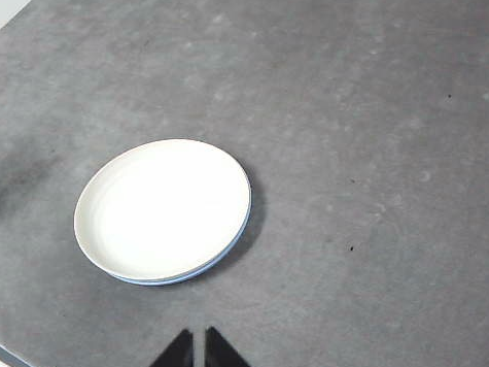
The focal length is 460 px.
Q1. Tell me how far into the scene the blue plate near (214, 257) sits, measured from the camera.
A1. ~18.7 inches.

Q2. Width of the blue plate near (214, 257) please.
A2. ~8.3 inches.

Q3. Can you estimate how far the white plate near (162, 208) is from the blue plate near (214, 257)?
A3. ~4.2 inches.

